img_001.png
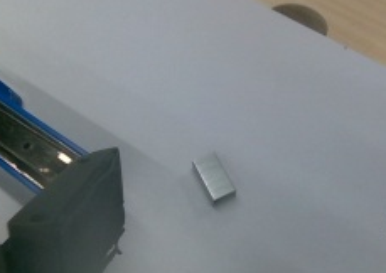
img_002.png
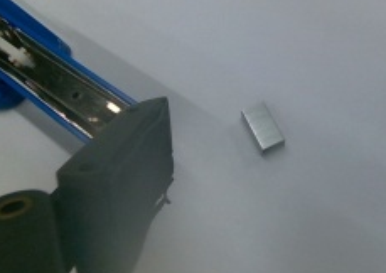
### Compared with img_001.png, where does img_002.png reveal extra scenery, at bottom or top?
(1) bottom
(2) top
1

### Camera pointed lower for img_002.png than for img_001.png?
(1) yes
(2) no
1

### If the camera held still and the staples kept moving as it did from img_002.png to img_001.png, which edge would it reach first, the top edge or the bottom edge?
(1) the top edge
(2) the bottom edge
2

